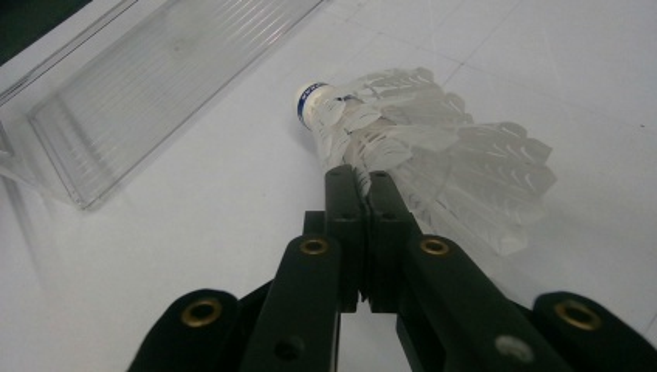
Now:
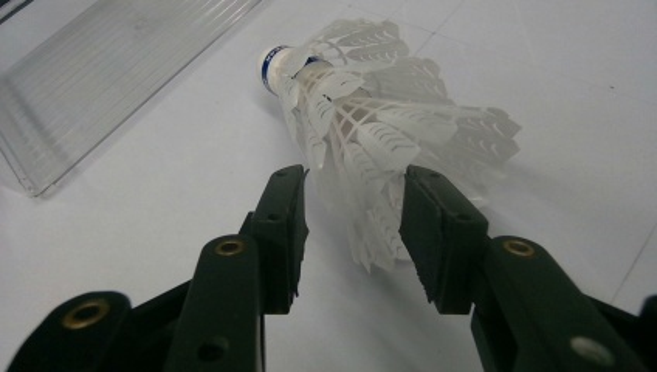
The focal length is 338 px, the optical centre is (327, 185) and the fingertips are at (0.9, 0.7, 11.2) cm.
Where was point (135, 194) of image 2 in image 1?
[174, 211]
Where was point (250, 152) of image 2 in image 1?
[281, 176]
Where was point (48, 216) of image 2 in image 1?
[94, 228]
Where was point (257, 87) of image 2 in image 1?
[290, 114]
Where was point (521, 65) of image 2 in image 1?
[549, 100]
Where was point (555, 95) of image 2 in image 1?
[584, 131]
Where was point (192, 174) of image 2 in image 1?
[228, 194]
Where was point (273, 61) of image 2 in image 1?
[309, 99]
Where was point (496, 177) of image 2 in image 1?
[534, 216]
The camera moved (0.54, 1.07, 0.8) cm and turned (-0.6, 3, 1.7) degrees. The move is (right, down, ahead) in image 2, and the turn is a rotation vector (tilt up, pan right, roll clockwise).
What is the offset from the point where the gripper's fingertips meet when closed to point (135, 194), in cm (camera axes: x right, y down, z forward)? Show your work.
Same point in image 1: (174, 211)
Lens distortion: small
Without the rotation = (174, 211) rotated by (0.6, -3, -1.7) degrees = (153, 213)
Shift in y = 213 - 194 = 19 px
Pixels from centre = 213 - 185 = 28 px
Depth = (focal length * move down - pixels from centre * move ahead) / shift = (338 * 1.07 - 28 * 0.8) / 19 = (361.66 - 22.4) / 19 = 339.26 / 19 = 17.9 cm
Right of the camera = (x - centre x) * depth / focal length = (135 - 327) * 17.9 / 338 = -10.2 cm
Down from the camera = (y - centre y) * depth / focal length = (194 - 185) * 17.9 / 338 = 0.5 cm
From the fingertips = (right, down, depth) - fingertips = (-10.2, 0.5, 17.9) - (0.9, 0.7, 11.2) = (-11.1, -0.2, 6.7) cm
If I closed now, would that point be between the fingertips? no
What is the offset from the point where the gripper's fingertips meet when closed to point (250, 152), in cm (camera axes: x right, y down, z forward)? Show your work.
Same point in image 1: (281, 176)
Lens distortion: small
Without the rotation = (281, 176) rotated by (0.6, -3, -1.7) degrees = (263, 174)
Shift in y = 174 - 152 = 22 px
Pixels from centre = 174 - 185 = -11 px
Depth = (focal length * move down - pixels from centre * move ahead) / shift = (338 * 1.07 - (-11) * 0.8) / 22 = (361.66 - (-8.8)) / 22 = 370.46 / 22 = 16.8 cm
Right of the camera = (x - centre x) * depth / focal length = (250 - 327) * 16.8 / 338 = -3.8 cm
Down from the camera = (y - centre y) * depth / focal length = (152 - 185) * 16.8 / 338 = -1.6 cm
From the fingertips = (right, down, depth) - fingertips = (-3.8, -1.6, 16.8) - (0.9, 0.7, 11.2) = (-4.7, -2.3, 5.6) cm
If I closed now, would that point be between the fingertips? no
